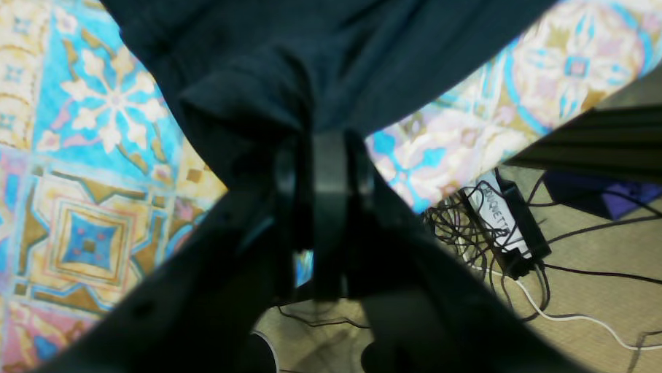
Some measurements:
Give the depth of pixel (356, 54) relative to the camera.
A: 204 mm
B: 54 mm
C: 105 mm

A

pixel (141, 182) or pixel (410, 323) nearer to camera
A: pixel (410, 323)
B: pixel (141, 182)

A

Judging by depth only, is pixel (467, 337) nearer to the viewer than pixel (647, 245)?
A: Yes
B: No

A

Quick sanity check: pixel (649, 293) more than 1600 mm out from the camera?
A: Yes
B: No

B

Report the depth value at pixel (232, 225).
A: 120 mm
B: 173 mm
C: 83 mm

C

